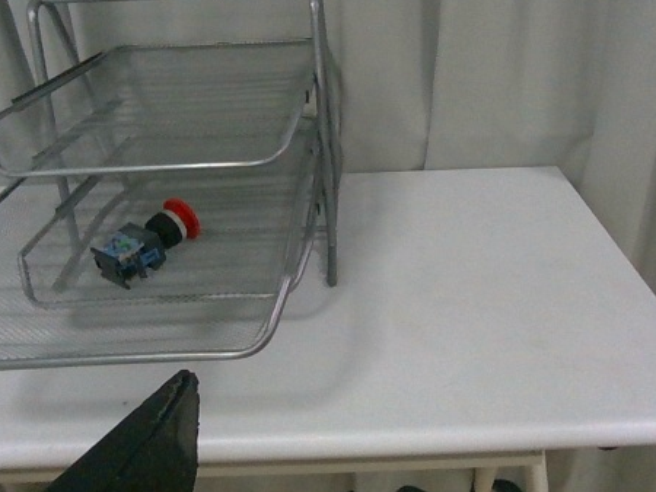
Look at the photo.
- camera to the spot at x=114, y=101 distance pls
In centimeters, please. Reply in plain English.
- The image puts the spot at x=114, y=101 at a depth of 69.5 centimeters.
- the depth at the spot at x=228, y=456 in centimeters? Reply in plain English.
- The distance between the lens and the spot at x=228, y=456 is 42.9 centimeters.
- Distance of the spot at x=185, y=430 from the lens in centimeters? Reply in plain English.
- Measured from the camera, the spot at x=185, y=430 is 9.4 centimeters away.
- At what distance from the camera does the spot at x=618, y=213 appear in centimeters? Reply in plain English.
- The distance from the camera to the spot at x=618, y=213 comes out to 74.5 centimeters.
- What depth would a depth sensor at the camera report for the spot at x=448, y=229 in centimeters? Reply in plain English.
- The spot at x=448, y=229 appears at a camera distance of 67.4 centimeters.
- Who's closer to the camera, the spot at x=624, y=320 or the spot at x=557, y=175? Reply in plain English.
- Between the spot at x=624, y=320 and the spot at x=557, y=175, the one that comes first in depth is the spot at x=624, y=320.
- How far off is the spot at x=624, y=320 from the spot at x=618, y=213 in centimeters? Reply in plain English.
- A straight line from the spot at x=618, y=213 to the spot at x=624, y=320 would be 27.9 centimeters long.
